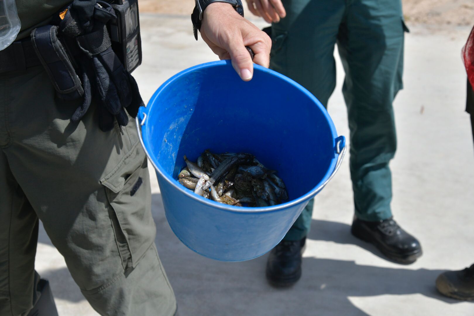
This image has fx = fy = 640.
Is the bucket rim less than 47 cm away from where the picture was taken? True or false?
Answer: False
how far behind the spot at pixel column 51, row 61, depth-wise, is the spot at pixel column 269, row 112 (centimeters)?
Answer: Around 16.5 cm, I think.
Tell me by how much the spot at pixel column 128, row 137 is farther from the camera than the spot at pixel column 57, row 45. [centimeters]
Answer: Close to 17.7 cm.
distance from camera to the pile of small fish (centimeters)?
Answer: 119.1 cm, roughly.
What's the length of the vector from the bucket rim seen at column 220, row 205 to the pile of small fish seen at column 233, row 179 (centimeters)?
Answer: The distance is about 27.8 cm.
